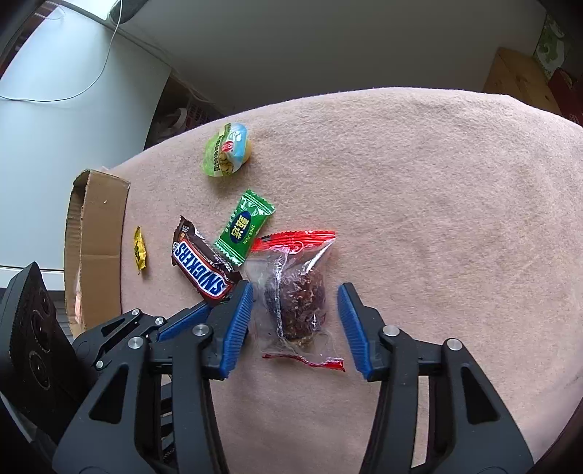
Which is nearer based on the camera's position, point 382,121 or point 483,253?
point 483,253

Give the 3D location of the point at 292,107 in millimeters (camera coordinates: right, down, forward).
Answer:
(0, -90, 147)

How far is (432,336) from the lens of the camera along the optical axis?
0.320 ft

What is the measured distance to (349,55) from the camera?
0.47 m

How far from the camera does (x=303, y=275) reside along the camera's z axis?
105mm

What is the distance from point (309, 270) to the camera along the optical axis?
107 mm

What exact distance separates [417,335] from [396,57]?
0.67 meters

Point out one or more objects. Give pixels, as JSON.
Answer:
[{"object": "clear dried-fruit packet", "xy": [295, 295]}, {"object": "cardboard box", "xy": [95, 219]}]

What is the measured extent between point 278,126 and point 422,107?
0.10 m

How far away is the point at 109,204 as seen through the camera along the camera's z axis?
20.6 cm

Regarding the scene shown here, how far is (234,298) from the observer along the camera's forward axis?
0.325 ft

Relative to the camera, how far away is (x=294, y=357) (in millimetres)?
114

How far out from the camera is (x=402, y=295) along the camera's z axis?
108 millimetres

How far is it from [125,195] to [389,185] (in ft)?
0.96

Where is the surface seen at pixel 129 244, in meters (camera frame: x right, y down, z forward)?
(-0.195, 0.017, 0.218)

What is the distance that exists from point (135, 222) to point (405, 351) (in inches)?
10.85

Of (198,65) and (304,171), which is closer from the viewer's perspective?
(304,171)

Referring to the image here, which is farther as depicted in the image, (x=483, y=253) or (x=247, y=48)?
(x=247, y=48)
